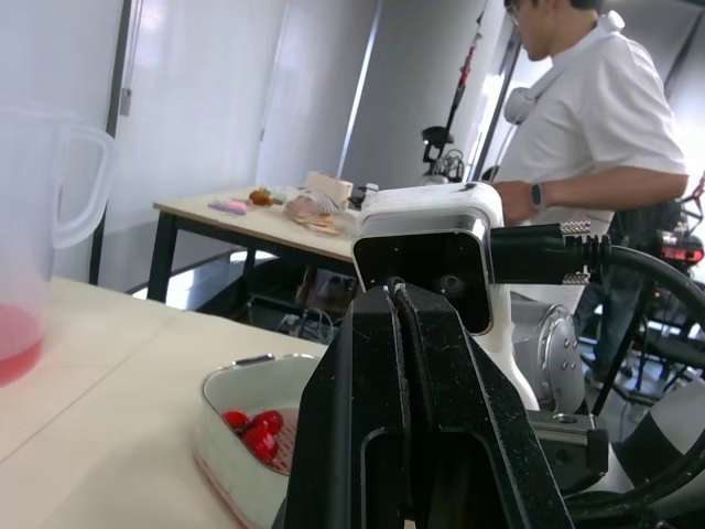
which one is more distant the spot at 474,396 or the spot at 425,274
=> The spot at 425,274
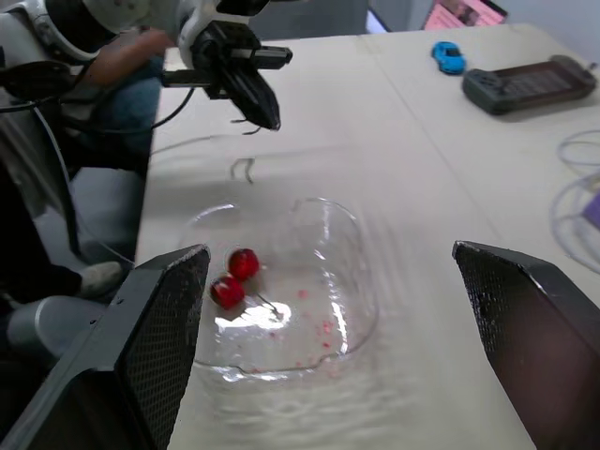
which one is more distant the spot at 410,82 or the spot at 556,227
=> The spot at 410,82
